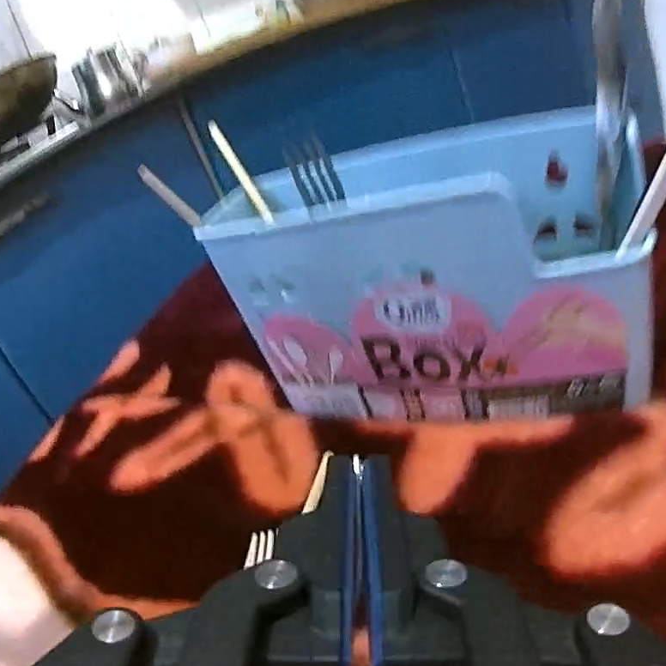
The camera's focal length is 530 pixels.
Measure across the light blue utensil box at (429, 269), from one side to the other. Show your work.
Physical size: about 12.9 cm
Edges: (411, 138), (451, 419)
Apparent size = sqrt((451 - 411)^2 + (419 - 138)^2) = 284 px
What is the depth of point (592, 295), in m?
0.176
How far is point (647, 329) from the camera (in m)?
0.184
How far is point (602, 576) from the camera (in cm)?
14.4
